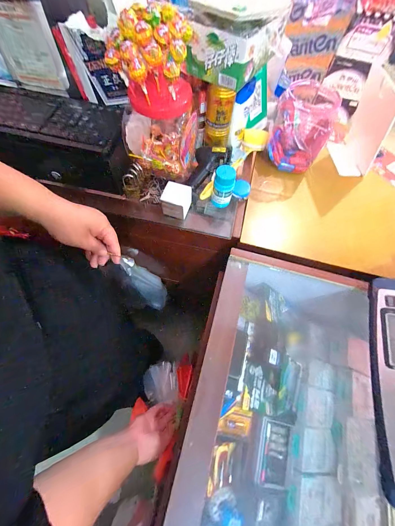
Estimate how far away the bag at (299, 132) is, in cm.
53.1
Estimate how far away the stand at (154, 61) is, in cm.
37.0
